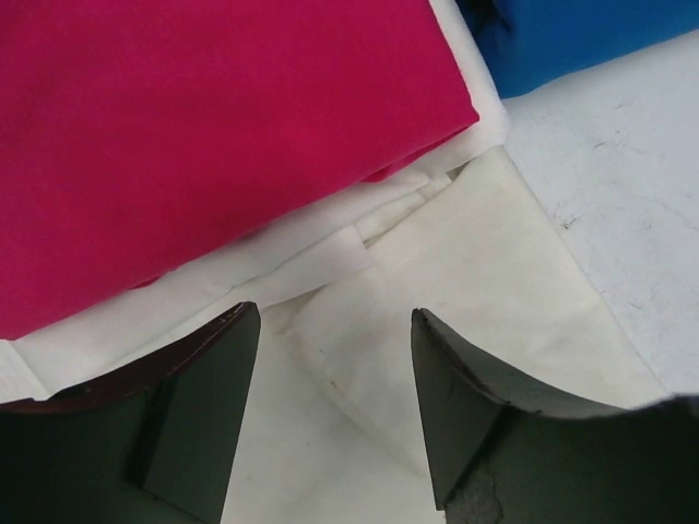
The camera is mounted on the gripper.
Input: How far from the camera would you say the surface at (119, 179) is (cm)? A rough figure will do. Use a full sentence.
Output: Along the camera's viewing axis, the surface at (119, 179) is 14 cm out.
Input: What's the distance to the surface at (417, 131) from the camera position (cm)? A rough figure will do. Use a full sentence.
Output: From the lens, the surface at (417, 131) is about 14 cm away.
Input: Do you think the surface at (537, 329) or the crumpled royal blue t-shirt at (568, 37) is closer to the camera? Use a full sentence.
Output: Of the surface at (537, 329) and the crumpled royal blue t-shirt at (568, 37), the camera is closer to the crumpled royal blue t-shirt at (568, 37).
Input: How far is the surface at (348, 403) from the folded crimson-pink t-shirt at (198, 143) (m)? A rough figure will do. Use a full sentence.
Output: A string stretched from the surface at (348, 403) to the folded crimson-pink t-shirt at (198, 143) would measure 0.13 m.
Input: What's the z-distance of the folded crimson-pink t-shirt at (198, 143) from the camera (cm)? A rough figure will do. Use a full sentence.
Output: Looking through the camera, the folded crimson-pink t-shirt at (198, 143) is about 14 cm away.
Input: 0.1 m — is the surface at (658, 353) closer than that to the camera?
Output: No
